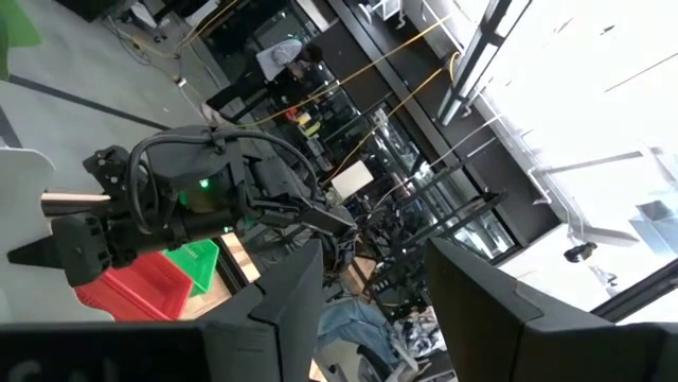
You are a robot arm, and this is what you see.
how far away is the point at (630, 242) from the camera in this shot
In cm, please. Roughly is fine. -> 378 cm
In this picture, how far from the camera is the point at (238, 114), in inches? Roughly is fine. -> 186 in
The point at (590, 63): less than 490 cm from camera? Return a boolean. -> True
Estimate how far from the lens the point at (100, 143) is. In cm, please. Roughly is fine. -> 219 cm
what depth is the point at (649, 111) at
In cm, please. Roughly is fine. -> 268 cm
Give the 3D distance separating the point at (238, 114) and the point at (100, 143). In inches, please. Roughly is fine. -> 105 in
